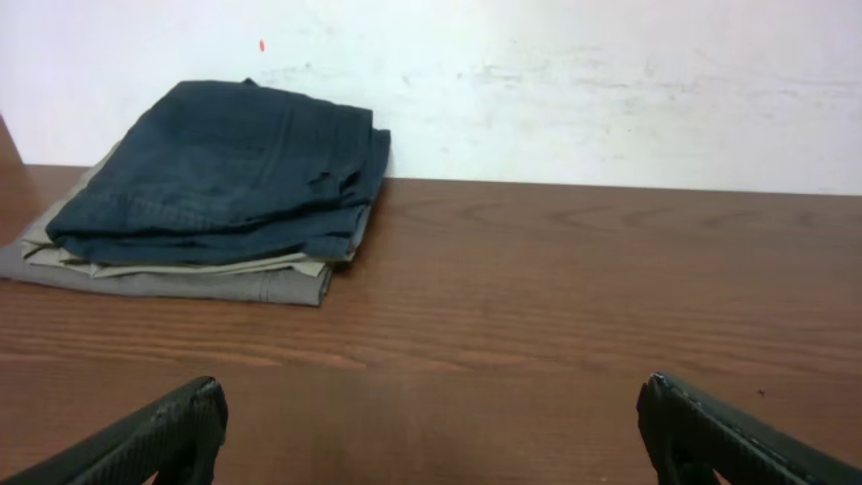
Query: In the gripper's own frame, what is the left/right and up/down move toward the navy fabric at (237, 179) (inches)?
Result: 7.2 inches to the left, 2.1 inches down
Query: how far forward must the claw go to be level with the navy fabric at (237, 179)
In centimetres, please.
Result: 31.8 centimetres
